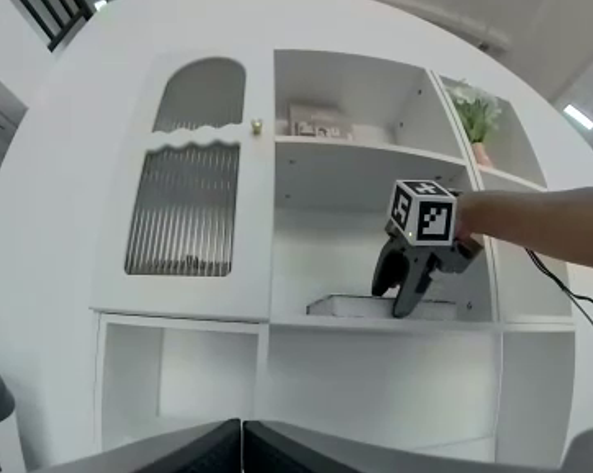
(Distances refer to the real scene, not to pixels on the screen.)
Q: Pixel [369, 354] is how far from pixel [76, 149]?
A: 119.4 cm
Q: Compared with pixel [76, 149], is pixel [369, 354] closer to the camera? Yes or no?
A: yes
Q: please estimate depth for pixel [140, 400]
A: 36.0 cm
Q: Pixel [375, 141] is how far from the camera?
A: 79.6 cm
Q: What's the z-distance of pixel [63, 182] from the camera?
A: 66.1 cm
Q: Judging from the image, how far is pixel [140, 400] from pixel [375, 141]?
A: 94.8 cm
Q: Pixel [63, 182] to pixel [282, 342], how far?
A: 93.2 cm
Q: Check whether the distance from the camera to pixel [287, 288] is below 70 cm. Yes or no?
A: yes
